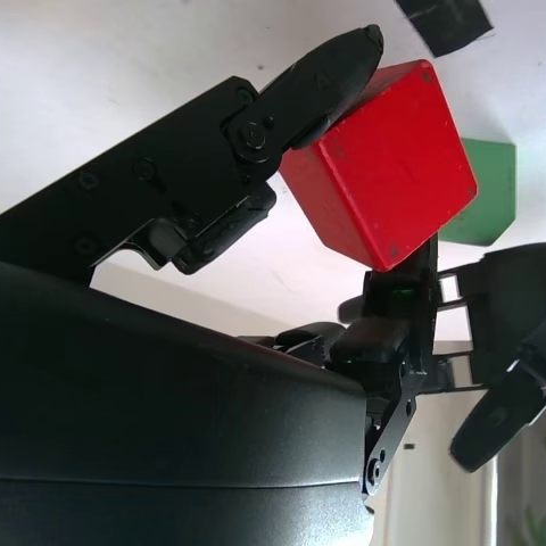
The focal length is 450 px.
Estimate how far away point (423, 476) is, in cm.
151.6
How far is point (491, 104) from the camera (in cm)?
23.7
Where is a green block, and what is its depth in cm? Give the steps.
Position in the image: (480, 224)
Edge pixels: (474, 243), (487, 141)
Size in the image = sqrt((487 - 474)**2 + (243 - 141)**2) = 103 px
True size ~ 6.5 cm
Depth = focal length * true size / size in the image = 450 * 6.5 / 103 = 28.4 cm
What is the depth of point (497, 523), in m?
1.850
